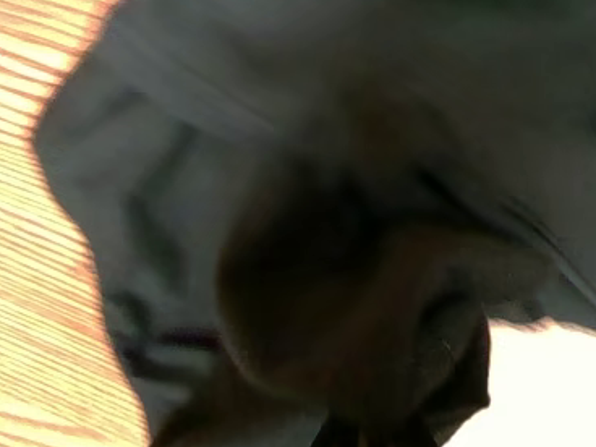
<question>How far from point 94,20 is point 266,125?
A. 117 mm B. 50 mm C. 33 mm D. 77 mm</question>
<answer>D. 77 mm</answer>
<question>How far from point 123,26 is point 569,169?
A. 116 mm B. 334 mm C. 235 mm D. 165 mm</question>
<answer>D. 165 mm</answer>
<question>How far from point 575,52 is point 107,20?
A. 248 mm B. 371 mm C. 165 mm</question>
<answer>C. 165 mm</answer>
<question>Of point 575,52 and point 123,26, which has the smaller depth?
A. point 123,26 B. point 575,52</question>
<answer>B. point 575,52</answer>
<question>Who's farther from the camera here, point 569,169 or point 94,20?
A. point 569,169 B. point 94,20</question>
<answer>B. point 94,20</answer>
